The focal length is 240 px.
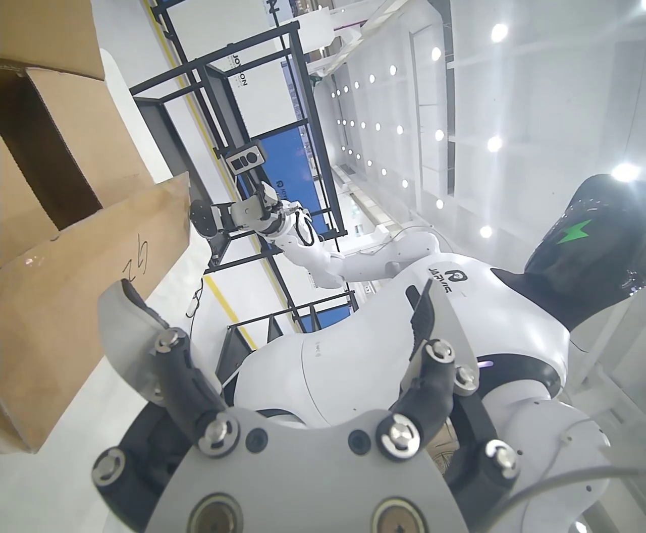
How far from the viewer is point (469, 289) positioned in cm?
38.4

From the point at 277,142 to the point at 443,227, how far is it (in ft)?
11.706

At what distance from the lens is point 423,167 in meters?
4.631

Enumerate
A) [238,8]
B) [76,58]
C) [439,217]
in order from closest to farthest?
1. [76,58]
2. [238,8]
3. [439,217]

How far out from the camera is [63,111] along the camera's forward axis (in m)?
0.210

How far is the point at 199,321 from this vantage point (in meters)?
1.641

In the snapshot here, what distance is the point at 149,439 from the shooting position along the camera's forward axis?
68 mm

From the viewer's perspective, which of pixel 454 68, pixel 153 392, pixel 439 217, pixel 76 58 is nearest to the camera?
pixel 153 392

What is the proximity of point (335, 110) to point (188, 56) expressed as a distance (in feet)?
14.824

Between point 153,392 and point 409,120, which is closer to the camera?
point 153,392

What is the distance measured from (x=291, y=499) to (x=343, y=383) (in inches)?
18.07

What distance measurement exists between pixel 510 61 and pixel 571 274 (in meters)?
3.837

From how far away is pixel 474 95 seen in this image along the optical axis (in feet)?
10.554

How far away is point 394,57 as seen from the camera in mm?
4168

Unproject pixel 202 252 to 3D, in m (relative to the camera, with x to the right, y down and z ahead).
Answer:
(-0.332, -0.056, 0.750)

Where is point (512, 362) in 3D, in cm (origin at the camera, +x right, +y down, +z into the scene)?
(28.8, 13.0, 32.6)

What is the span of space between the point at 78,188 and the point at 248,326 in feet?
7.158

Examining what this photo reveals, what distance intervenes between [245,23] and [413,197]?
4.265m

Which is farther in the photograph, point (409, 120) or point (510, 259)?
point (409, 120)

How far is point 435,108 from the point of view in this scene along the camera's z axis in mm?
3888

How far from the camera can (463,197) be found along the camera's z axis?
4.061 meters

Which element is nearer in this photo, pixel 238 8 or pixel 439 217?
pixel 238 8

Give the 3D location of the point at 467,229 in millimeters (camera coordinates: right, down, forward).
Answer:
(2815, -728, 4195)
